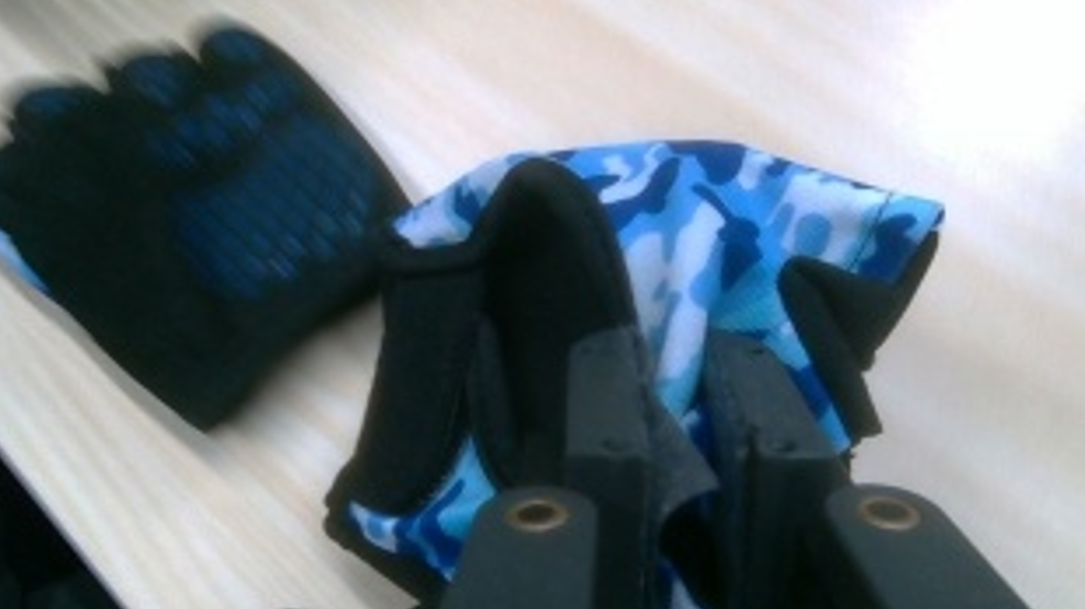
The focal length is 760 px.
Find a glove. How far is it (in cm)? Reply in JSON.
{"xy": [180, 197], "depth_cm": 18.1}
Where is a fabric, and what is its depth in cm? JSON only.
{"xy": [722, 211], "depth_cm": 9.9}
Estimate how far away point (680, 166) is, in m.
0.105
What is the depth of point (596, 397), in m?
0.083
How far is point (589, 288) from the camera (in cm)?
9.6
